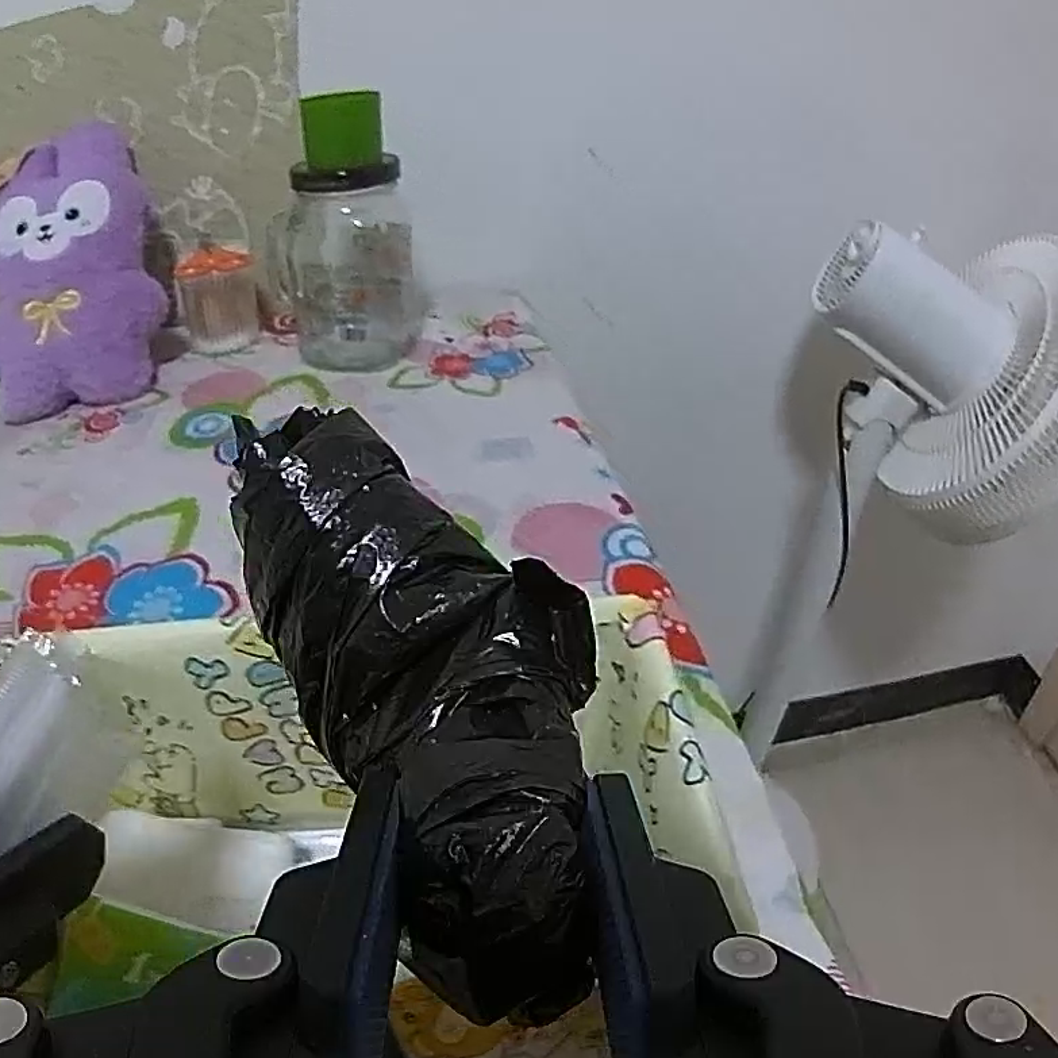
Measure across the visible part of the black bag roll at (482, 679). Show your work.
Physical span ≈ 4.7 cm
Edge pixels: (323, 751), (592, 631)
Apparent span = √((592 − 323)² + (751 − 631)²) = 295 px
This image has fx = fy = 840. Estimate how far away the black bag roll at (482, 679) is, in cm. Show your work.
Distance = focal length × physical span / apparent span = 840 × 4.7 / 295 = 13.4 cm
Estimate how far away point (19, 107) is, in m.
0.495
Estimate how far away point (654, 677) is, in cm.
20.1
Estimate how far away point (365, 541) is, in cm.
13.1
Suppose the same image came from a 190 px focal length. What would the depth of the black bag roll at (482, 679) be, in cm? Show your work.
Distance = focal length × physical span / apparent span = 190 × 4.7 / 295 = 3.0 cm
